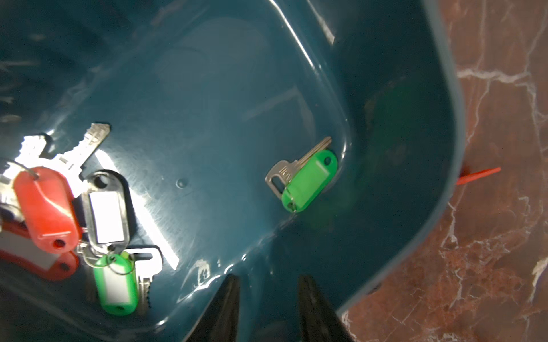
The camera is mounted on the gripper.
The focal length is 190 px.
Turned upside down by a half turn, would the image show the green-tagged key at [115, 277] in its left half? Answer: no
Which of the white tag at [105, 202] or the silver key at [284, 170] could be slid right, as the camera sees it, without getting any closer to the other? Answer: the silver key
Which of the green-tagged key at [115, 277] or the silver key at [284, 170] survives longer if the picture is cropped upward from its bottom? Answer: the silver key
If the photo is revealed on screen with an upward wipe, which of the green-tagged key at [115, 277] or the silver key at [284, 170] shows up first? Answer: the green-tagged key
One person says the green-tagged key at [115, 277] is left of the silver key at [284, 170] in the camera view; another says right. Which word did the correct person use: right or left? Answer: left
